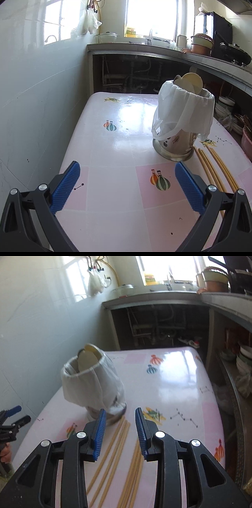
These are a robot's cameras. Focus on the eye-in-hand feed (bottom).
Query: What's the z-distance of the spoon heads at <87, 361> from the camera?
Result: That's 0.262 m.
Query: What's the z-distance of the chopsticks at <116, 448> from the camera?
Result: That's 0.242 m.
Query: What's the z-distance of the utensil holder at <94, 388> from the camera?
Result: That's 0.219 m.
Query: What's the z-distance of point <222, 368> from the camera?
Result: That's 0.561 m.
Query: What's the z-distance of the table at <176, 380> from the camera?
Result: That's 0.375 m.
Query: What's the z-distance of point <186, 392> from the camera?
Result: That's 0.325 m.
